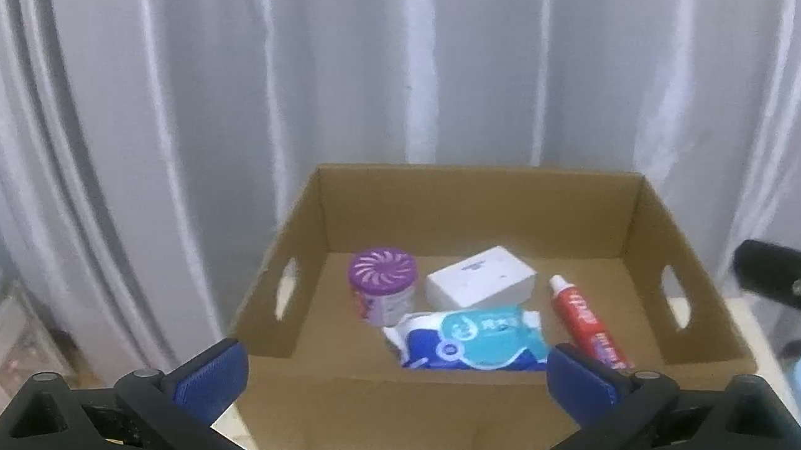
Prompt: If this photo were mirrored horizontally, which would appear on the left, the purple-lidded air freshener or the red toothpaste tube?
Response: the red toothpaste tube

Prompt: Which side of the purple-lidded air freshener, right or left from the camera's view, can a gripper come in from sideways with no risk of bumping the red toothpaste tube?
Response: left

